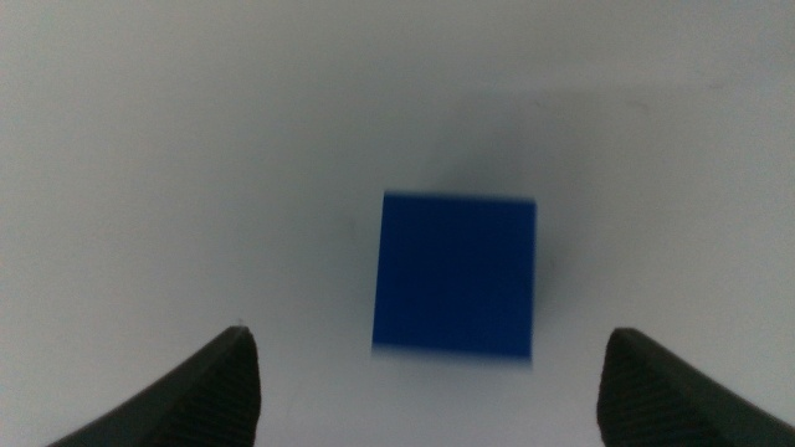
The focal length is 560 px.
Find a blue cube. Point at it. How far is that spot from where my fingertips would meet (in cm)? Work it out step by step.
Where the fingertips would meet: pixel (428, 372), depth ~ 11.9 cm
Blue cube: pixel (454, 291), depth ~ 18.2 cm
Ahead = object depth - fingertip depth = 18.2 - 11.9 = 6.3 cm
Right of the fingertips ~ 1.2 cm
Down from the fingertips ~ -0.9 cm
Total distance = sqrt(ahead**2 + right**2 + down**2) = sqrt(6.3**2 + 1.2**2 + (-0.9)**2) = 6.5 cm
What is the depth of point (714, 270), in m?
0.22
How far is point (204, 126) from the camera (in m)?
0.25
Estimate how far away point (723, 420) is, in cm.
8.0
